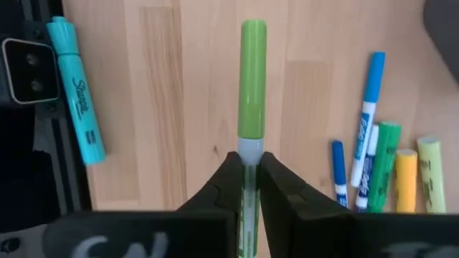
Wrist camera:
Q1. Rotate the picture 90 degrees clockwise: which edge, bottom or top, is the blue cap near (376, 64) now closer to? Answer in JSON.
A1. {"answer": "bottom"}

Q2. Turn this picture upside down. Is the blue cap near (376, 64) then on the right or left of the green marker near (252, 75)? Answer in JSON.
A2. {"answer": "left"}

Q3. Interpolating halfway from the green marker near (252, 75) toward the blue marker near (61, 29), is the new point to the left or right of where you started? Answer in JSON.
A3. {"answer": "left"}

